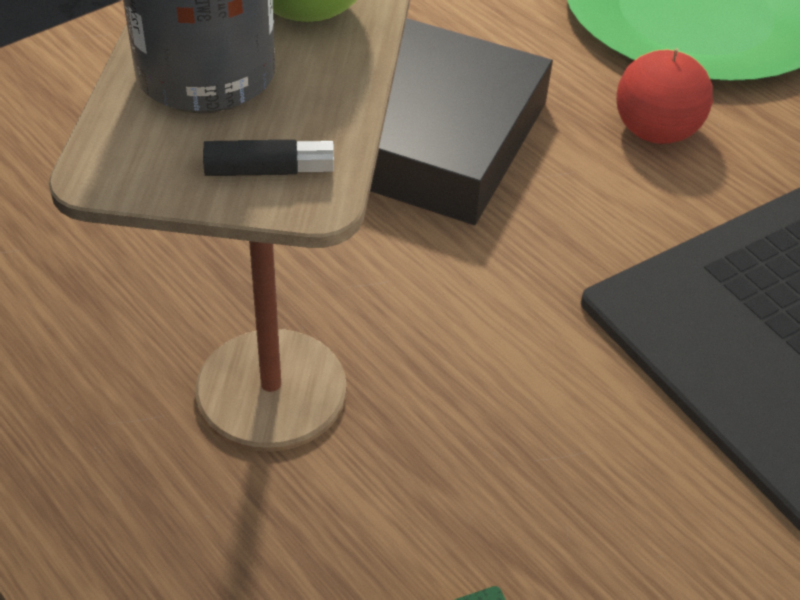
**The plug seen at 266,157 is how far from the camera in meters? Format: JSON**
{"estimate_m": 0.467}

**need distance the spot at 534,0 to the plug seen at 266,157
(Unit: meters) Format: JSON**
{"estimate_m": 0.596}

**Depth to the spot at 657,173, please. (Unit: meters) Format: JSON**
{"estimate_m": 0.851}

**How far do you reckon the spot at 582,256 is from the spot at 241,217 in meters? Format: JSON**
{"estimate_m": 0.381}

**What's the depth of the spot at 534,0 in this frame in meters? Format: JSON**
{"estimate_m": 1.000}

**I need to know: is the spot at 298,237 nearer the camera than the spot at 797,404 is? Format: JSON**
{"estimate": true}

